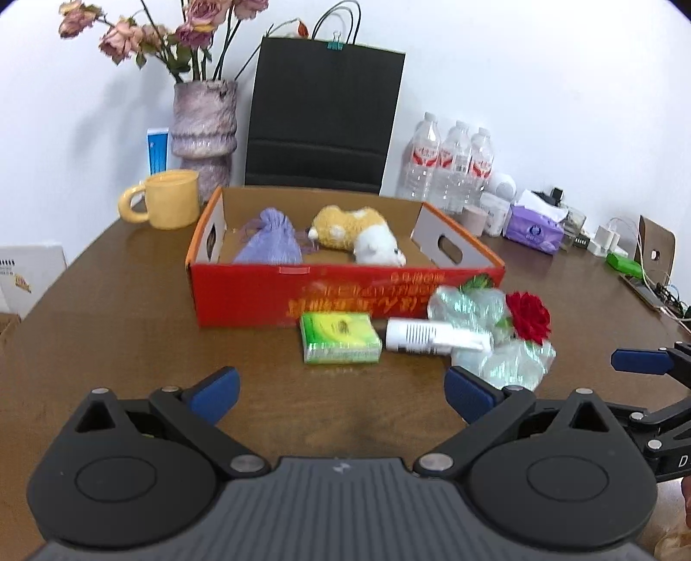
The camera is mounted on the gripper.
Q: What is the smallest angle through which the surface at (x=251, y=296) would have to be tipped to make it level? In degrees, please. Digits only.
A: 86
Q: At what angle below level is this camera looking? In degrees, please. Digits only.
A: 31
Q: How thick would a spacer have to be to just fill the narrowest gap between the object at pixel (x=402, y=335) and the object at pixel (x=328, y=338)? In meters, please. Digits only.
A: 0.010
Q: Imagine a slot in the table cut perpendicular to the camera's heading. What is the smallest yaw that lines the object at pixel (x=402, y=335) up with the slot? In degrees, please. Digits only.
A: 12
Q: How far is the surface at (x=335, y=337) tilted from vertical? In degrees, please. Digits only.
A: 88
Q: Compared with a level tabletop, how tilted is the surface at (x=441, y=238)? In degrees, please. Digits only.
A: 85
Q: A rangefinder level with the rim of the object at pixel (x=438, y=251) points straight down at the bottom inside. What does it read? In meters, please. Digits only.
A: 0.068
